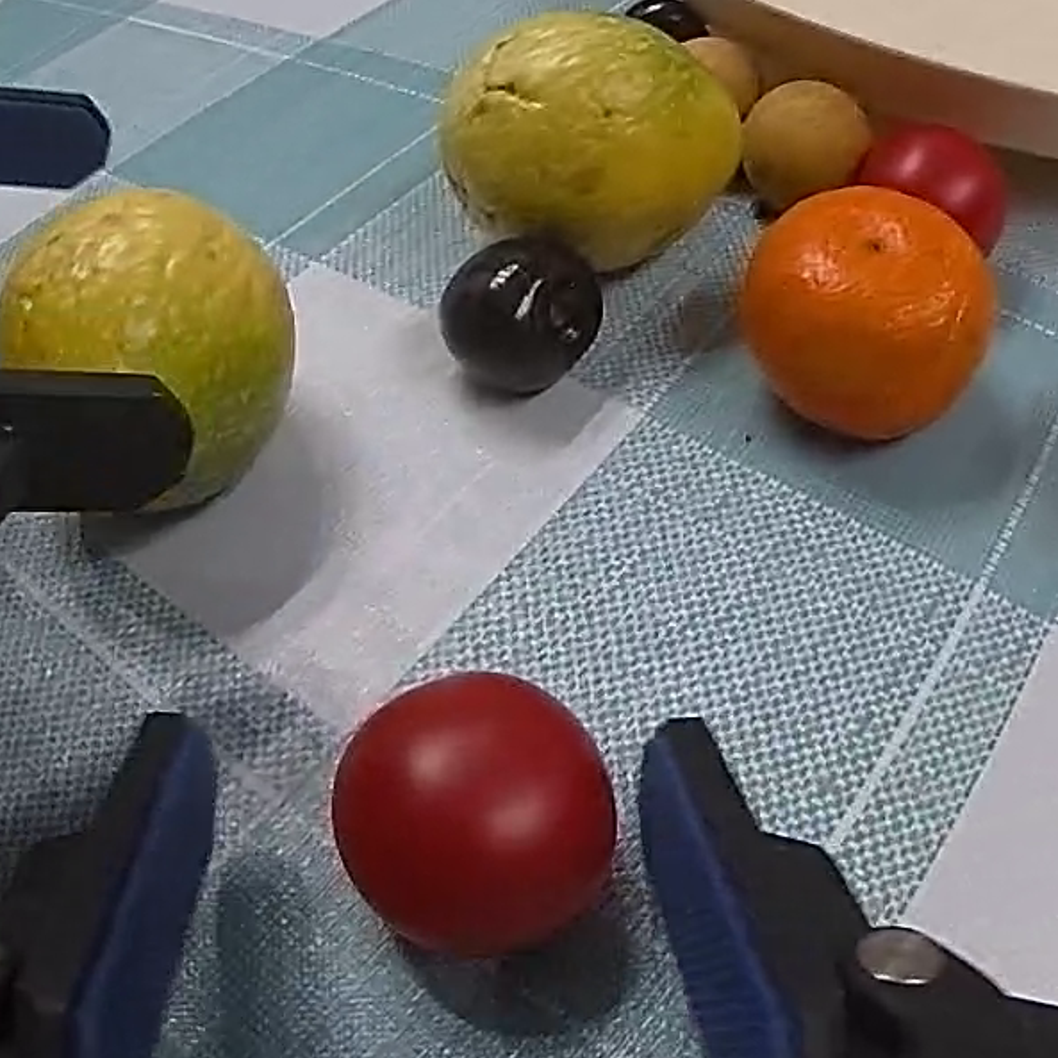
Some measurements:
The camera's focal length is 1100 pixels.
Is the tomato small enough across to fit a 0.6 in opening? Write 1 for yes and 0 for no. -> 0
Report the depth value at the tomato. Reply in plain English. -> It's about 4.3 in away.
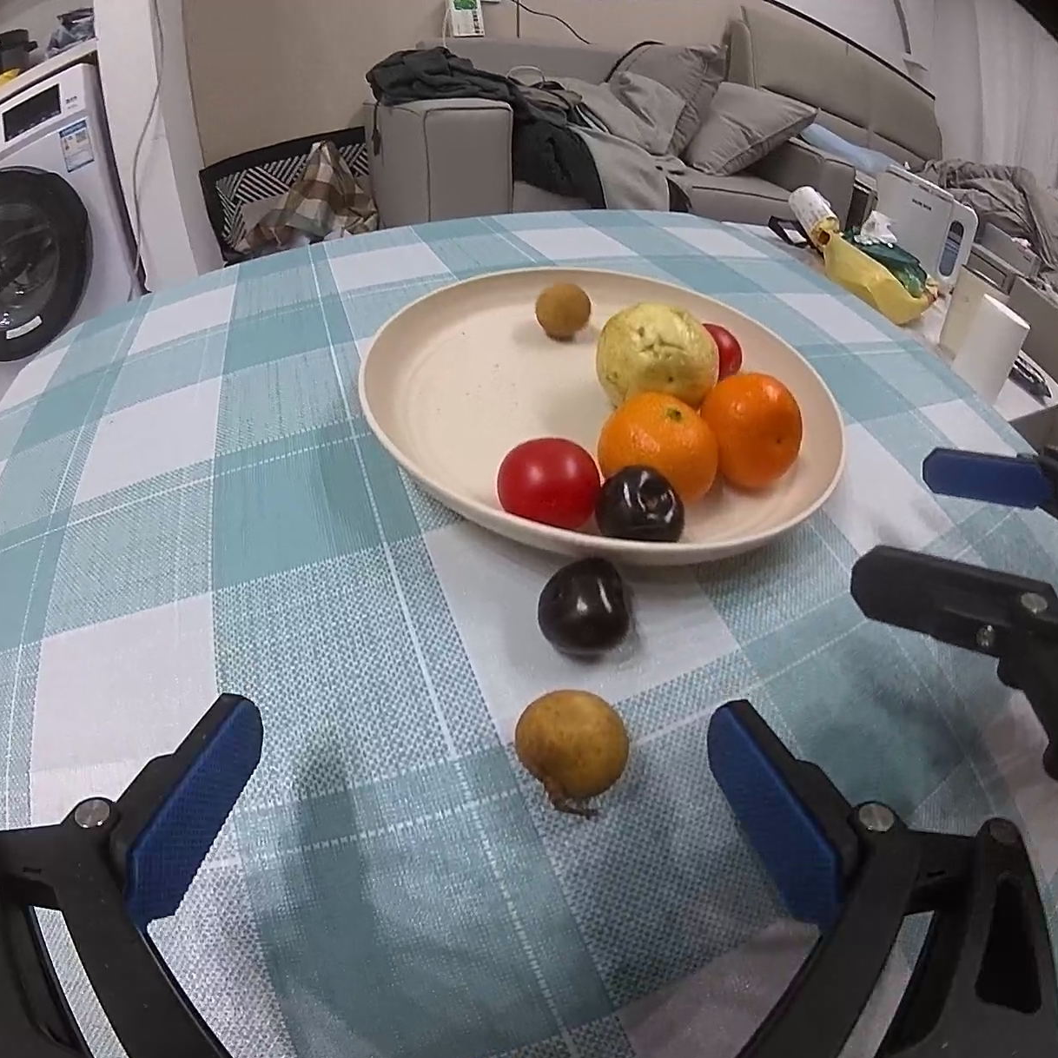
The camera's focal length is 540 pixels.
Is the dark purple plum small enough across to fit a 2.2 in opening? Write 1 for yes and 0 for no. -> 1
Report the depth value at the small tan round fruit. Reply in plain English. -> It's about 5.1 in away.
